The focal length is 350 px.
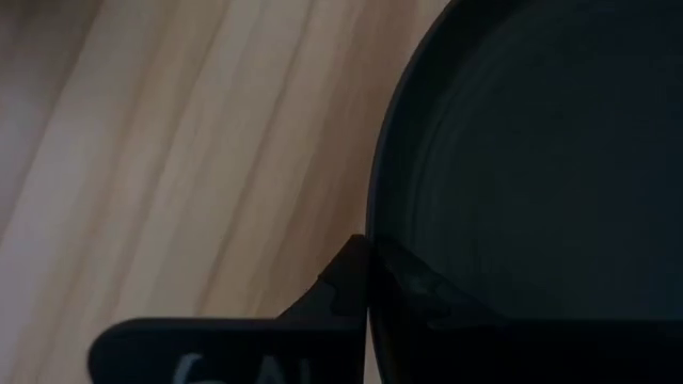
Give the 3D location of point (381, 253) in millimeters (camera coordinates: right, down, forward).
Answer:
(10, 15, 92)

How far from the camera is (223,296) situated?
14.3 cm

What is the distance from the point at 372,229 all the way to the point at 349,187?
0.116 feet

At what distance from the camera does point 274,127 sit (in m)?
0.148

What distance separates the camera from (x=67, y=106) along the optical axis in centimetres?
14.8

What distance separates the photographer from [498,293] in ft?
0.415

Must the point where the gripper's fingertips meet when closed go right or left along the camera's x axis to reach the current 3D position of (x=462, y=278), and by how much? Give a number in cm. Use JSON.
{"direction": "right", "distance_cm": 3.3}

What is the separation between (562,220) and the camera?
13.1cm

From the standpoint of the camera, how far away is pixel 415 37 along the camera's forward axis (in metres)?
0.151

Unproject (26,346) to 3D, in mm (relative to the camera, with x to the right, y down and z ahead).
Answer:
(-130, 62, 140)

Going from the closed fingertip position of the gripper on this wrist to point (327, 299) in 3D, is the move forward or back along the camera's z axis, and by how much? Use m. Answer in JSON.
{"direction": "back", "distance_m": 0.044}

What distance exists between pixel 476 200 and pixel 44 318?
0.181m

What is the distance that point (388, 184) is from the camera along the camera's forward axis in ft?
0.395

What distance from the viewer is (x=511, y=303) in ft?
0.416

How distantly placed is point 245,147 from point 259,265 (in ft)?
0.164

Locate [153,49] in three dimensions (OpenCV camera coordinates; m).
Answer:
(-0.084, -0.064, 0.150)

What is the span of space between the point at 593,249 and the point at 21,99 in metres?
0.244

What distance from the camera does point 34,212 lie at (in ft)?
0.474

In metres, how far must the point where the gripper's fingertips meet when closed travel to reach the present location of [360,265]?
0.027

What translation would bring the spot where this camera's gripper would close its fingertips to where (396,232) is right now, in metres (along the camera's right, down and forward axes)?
(0.008, -0.006, 0.013)

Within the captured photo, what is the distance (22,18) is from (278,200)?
138mm

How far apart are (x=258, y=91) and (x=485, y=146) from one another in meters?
0.096
